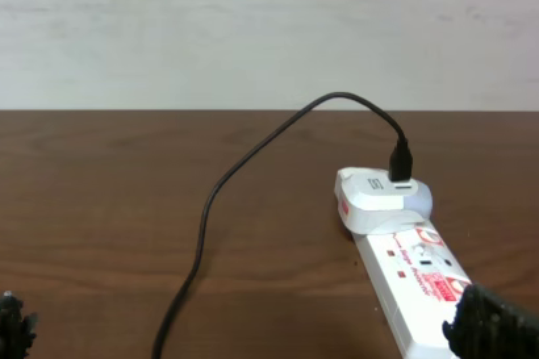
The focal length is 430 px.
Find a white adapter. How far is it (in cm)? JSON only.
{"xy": [418, 276], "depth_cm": 29.8}
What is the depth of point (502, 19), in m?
0.546
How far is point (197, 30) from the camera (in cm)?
56.0
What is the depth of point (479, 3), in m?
0.537
